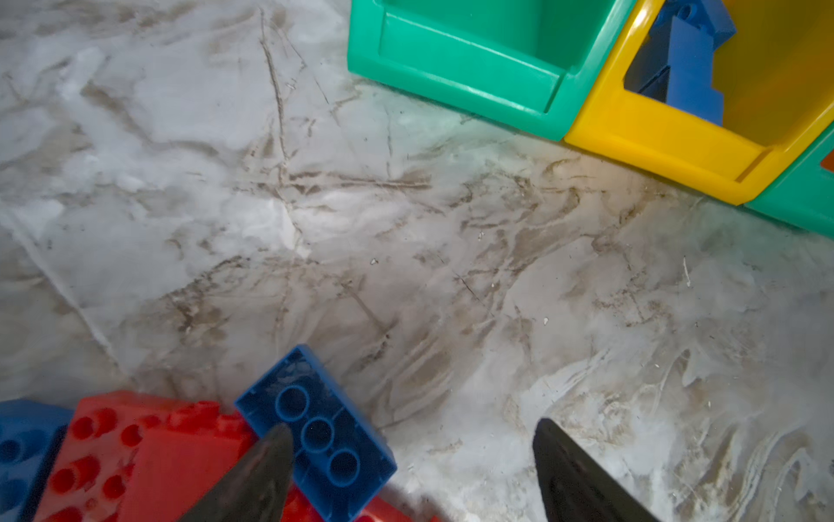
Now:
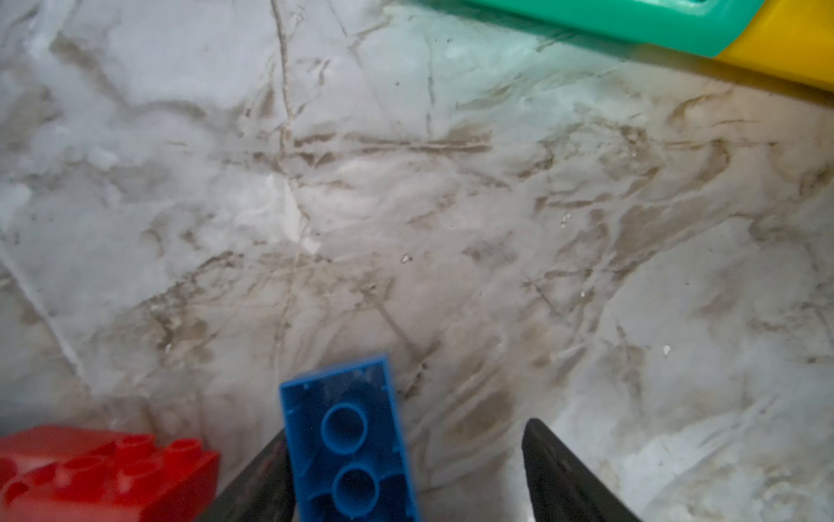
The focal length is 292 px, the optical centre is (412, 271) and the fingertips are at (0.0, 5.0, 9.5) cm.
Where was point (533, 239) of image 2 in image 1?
[460, 248]
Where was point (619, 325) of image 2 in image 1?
[516, 305]
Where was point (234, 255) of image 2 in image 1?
[242, 259]
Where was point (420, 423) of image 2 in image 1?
[385, 376]
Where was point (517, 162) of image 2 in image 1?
[449, 197]
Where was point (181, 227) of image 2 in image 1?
[198, 237]
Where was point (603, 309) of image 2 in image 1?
[506, 295]
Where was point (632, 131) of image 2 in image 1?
[521, 179]
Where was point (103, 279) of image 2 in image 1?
[130, 278]
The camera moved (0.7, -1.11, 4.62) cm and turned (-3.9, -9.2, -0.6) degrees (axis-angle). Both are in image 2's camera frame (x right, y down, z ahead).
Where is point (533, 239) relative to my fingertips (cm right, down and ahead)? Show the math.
Match in image 1: (460, 248)
Lens distortion: small
Corrected for the turn = (460, 248) rotated by (3.9, 9.2, 0.6) degrees = (511, 227)
Shift in x = 511 - 533 = -22 px
Pixels from centre = 511 - 412 = 99 px
Depth = (focal length × move right - pixels from centre × move ahead) / shift = (292 × 0.7 - 99 × 4.62) / (-22) = (204.4 - 457.38) / (-22) = -252.98 / (-22) = 11.5 cm
Right of the camera = (x - centre x) × depth / focal length = (533 - 412) × 11.5 / 292 = 4.8 cm
Down from the camera = (y - centre y) × depth / focal length = (239 - 271) × 11.5 / 292 = -1.3 cm
From the fingertips = (right, down, depth) - fingertips = (4.8, -1.3, 11.5) - (0.0, 5.0, 9.5) = (4.8, -6.3, 2.0) cm
Would closing now pinch that exact spot? no
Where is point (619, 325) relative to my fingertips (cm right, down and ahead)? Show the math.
Match in image 1: (516, 305)
Lens distortion: small
Corrected for the turn = (516, 305) rotated by (3.9, 9.2, 0.6) degrees = (571, 288)
Shift in x = 571 - 619 = -48 px
Pixels from centre = 571 - 412 = 159 px
Depth = (focal length × move right - pixels from centre × move ahead) / shift = (292 × 0.7 - 159 × 4.62) / (-48) = (204.4 - 734.58) / (-48) = -530.18 / (-48) = 11.0 cm
Right of the camera ≈ 7.8 cm
Down from the camera ≈ 1.9 cm
From the fingertips = (right, down, depth) - fingertips = (7.8, 1.9, 11.0) - (0.0, 5.0, 9.5) = (7.8, -3.1, 1.5) cm
Would closing now pinch that exact spot? no
